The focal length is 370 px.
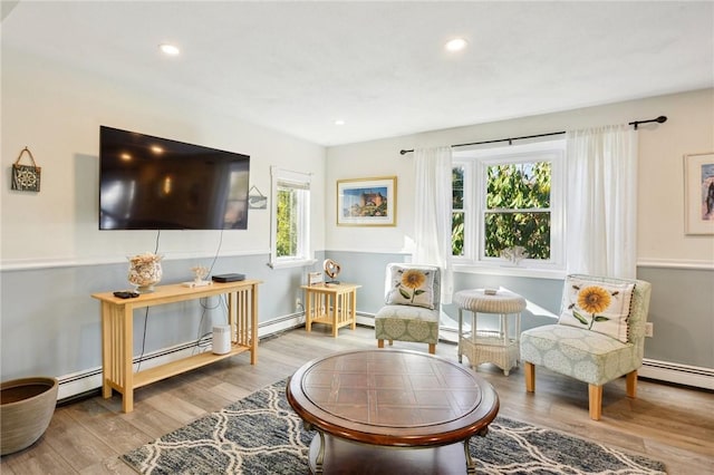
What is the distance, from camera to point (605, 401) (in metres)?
2.71

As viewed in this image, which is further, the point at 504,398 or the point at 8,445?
the point at 504,398

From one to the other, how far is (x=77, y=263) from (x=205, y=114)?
5.52 feet

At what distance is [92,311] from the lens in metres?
2.73

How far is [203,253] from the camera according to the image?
3486 mm

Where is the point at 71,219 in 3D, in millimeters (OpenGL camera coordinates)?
(-2012, 130, -2611)

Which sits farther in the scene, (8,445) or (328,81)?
(328,81)

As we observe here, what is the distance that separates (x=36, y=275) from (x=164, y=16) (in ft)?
6.14

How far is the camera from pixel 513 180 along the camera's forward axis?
3.95m

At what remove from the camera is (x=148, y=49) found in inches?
91.7

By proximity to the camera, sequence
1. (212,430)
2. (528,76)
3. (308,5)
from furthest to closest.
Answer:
(528,76) > (212,430) > (308,5)

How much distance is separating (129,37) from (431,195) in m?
2.99

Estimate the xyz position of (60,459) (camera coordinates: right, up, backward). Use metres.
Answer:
(-1.58, -1.19, -1.97)

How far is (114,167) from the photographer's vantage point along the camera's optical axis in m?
2.56

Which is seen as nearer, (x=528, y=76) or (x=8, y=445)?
(x=8, y=445)

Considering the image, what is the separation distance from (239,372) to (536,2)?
10.8ft

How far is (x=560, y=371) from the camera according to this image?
2.64m

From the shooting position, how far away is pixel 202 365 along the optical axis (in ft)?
9.82

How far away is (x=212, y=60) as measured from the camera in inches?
97.3

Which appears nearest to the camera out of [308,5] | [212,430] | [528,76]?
[308,5]

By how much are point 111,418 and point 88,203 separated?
58.9 inches

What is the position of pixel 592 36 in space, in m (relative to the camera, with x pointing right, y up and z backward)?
(1.35, 1.16, -2.12)

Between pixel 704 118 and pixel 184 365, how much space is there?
4549 millimetres
